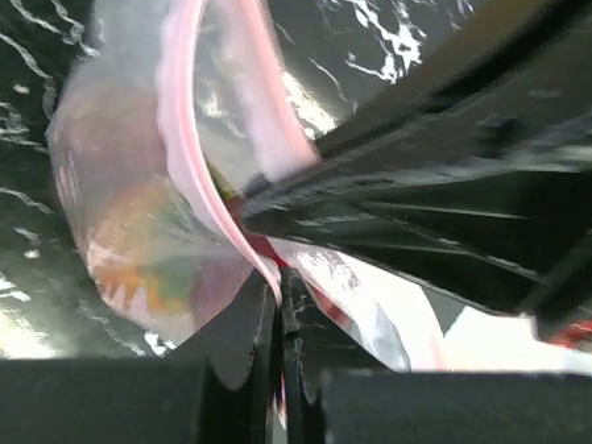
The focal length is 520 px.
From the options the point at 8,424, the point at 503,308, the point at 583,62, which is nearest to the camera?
the point at 8,424

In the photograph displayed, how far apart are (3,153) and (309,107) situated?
0.258m

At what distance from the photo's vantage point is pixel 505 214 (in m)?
0.126

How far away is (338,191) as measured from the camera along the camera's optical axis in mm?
125

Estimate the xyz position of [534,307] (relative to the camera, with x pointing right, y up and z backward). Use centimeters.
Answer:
(6.1, -2.2, -13.2)

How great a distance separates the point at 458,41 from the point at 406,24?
44.3 cm

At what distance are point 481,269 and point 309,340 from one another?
0.070 metres

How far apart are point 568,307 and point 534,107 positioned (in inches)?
2.14

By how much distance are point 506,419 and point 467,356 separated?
0.583 m

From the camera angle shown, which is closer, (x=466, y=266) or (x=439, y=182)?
(x=439, y=182)

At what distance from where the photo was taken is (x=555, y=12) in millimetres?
89

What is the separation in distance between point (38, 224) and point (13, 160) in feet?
0.171

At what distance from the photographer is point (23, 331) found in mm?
393

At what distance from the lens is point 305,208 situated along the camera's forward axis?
13.4 centimetres

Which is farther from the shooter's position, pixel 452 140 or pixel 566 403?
pixel 452 140

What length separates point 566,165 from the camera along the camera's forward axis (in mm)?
90

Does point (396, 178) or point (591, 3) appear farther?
point (396, 178)

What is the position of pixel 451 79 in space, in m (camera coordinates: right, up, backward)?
(0.032, 0.029, -0.105)

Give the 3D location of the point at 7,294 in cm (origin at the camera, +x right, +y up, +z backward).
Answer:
(-22.0, -5.5, -38.7)

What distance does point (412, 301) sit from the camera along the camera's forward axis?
0.566 ft

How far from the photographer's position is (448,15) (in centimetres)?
53.4

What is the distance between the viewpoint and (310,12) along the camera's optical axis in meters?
0.471

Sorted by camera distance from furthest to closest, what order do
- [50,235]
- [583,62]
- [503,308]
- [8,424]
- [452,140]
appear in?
[50,235] > [503,308] > [452,140] > [583,62] > [8,424]
